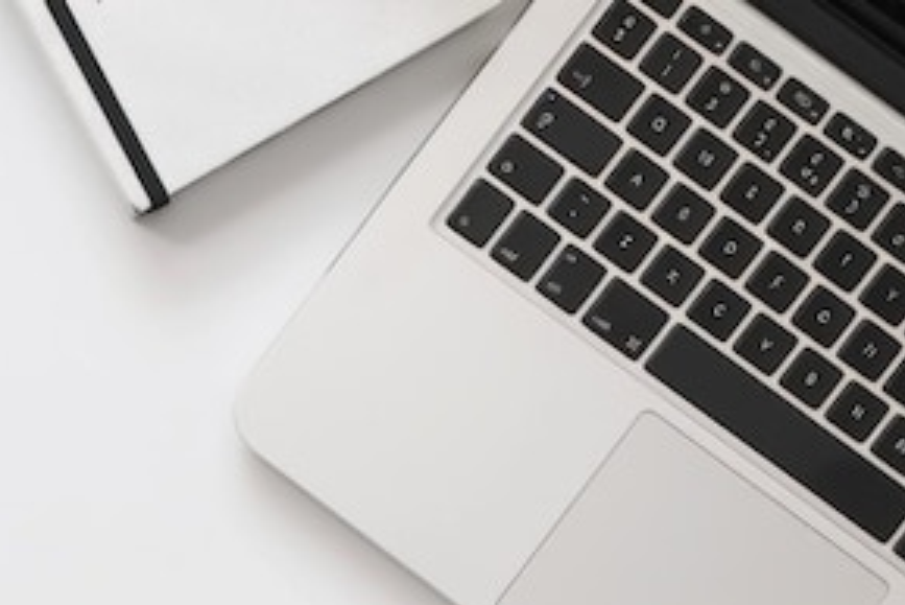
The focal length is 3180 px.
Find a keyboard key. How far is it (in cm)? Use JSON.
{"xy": [781, 434], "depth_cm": 94.0}
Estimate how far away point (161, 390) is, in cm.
98.8
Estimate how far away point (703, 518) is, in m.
0.95
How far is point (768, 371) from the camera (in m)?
0.94
